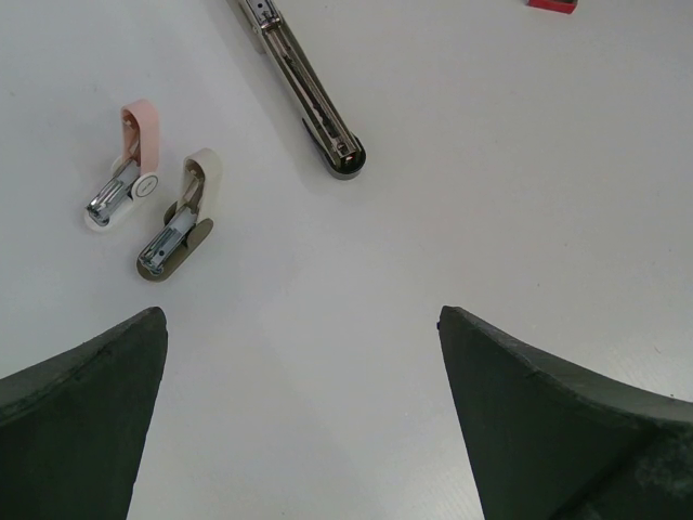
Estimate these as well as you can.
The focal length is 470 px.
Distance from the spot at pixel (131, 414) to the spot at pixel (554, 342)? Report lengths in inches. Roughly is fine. 12 inches
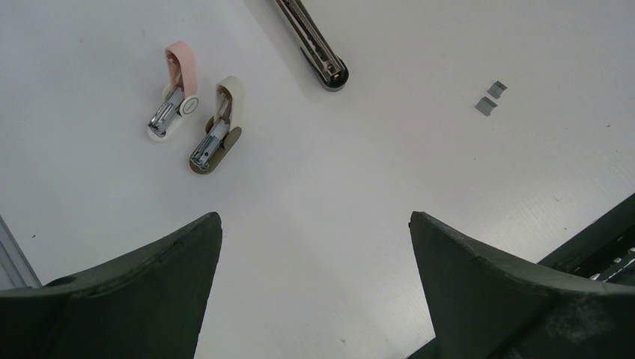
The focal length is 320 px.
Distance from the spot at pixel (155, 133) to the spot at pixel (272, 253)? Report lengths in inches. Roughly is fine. 7 inches
